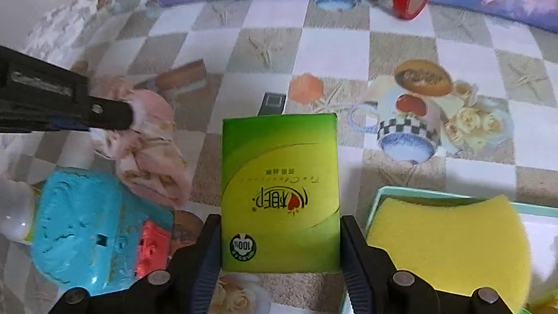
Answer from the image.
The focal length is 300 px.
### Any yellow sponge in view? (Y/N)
Y.

